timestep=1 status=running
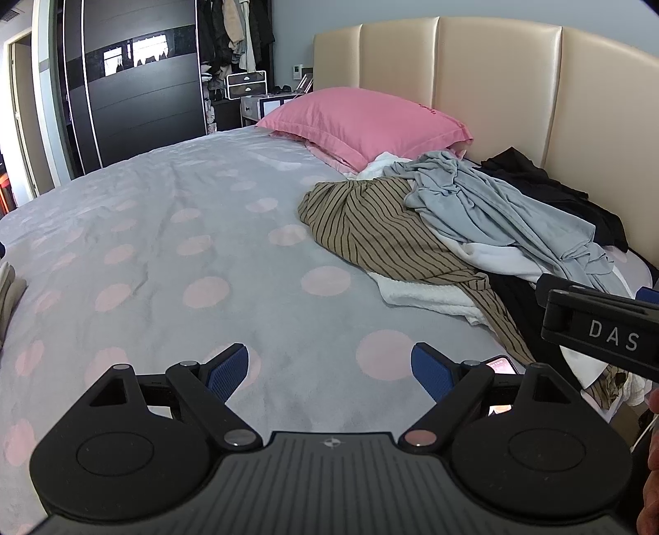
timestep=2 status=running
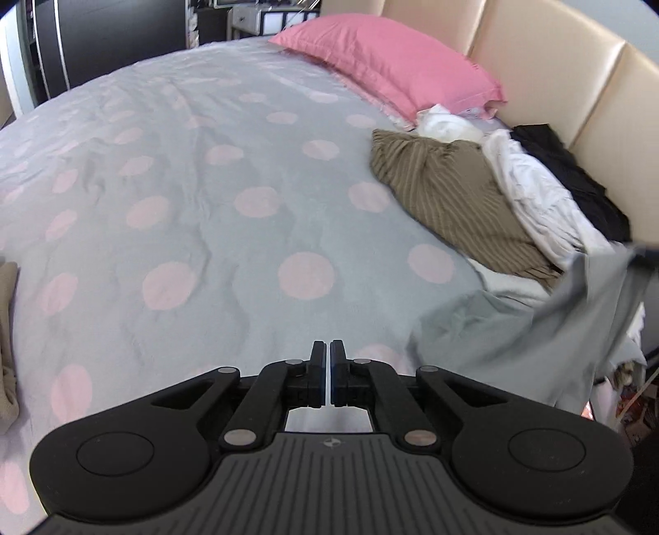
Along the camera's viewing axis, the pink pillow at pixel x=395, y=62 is 68.4 cm out.
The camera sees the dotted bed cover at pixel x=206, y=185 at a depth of 44.8 cm.
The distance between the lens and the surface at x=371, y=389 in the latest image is 9.6 cm.
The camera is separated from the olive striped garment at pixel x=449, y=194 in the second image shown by 45.9 cm.
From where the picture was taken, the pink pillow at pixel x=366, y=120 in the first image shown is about 84.6 cm away.
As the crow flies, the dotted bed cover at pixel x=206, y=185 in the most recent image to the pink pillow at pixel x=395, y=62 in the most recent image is 62.6 cm.
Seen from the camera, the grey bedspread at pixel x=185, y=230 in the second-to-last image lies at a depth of 57.1 cm.
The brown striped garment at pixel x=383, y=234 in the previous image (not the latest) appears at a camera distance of 45.3 cm.
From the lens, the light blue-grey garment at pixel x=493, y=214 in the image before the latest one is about 40.4 cm away.
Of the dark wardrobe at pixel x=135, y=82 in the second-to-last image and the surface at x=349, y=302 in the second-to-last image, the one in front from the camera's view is the surface at x=349, y=302 in the second-to-last image.
